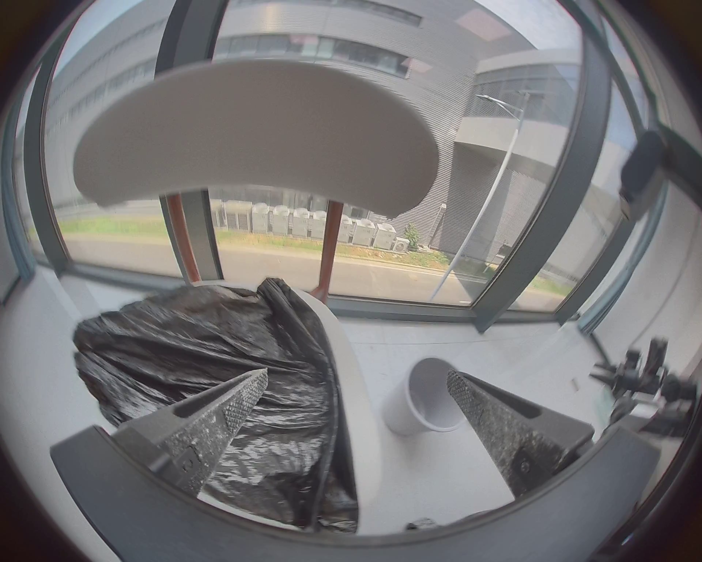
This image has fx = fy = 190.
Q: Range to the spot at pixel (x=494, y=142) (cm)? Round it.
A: 48 cm
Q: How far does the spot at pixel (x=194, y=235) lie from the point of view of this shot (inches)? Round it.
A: 21 in
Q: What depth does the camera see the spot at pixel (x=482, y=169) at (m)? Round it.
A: 0.56 m
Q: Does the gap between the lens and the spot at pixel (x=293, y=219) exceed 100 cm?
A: no
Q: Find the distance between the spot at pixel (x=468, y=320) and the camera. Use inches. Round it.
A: 41 in
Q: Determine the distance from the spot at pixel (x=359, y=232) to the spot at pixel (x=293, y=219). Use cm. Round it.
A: 25 cm
